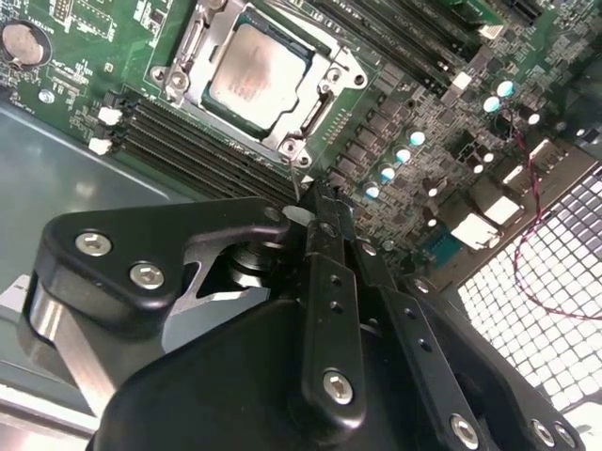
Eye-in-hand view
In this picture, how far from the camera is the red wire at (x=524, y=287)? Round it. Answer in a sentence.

Relative to the camera, the red wire at (x=524, y=287) sits at a depth of 0.19 m.

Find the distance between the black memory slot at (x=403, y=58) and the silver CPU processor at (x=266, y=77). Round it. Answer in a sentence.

The distance from the black memory slot at (x=403, y=58) to the silver CPU processor at (x=266, y=77) is 0.07 m.

